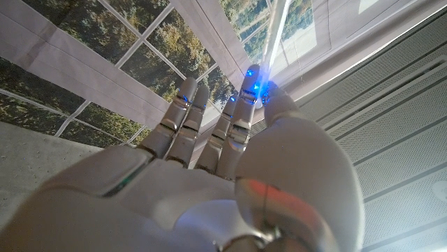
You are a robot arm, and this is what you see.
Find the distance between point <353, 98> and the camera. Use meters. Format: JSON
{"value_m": 1.221}
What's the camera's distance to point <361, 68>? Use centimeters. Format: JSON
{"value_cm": 127.8}
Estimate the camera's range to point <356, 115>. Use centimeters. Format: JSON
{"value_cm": 116.9}
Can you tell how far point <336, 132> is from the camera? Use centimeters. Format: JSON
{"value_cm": 119.2}
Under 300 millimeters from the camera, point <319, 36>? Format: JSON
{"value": false}
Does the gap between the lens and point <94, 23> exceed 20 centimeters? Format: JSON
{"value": true}
